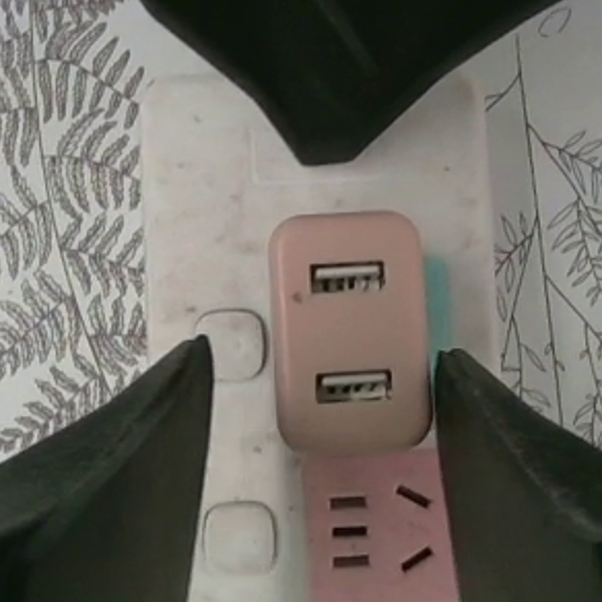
The pinkish-beige USB plug is approximately 1 inch in width.
